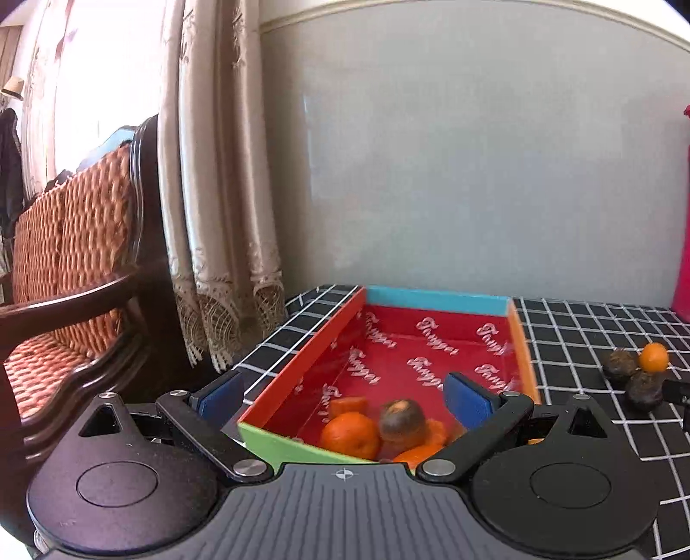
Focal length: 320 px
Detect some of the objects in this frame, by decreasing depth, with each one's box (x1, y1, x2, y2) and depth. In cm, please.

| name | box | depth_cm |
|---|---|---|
| beige curtain | [159, 0, 285, 371] | 50.2 |
| orange fruit | [328, 397, 368, 419] | 22.8 |
| orange fruit | [425, 419, 448, 445] | 19.3 |
| orange fruit | [320, 411, 381, 460] | 18.7 |
| brown round fruit | [379, 399, 427, 451] | 18.0 |

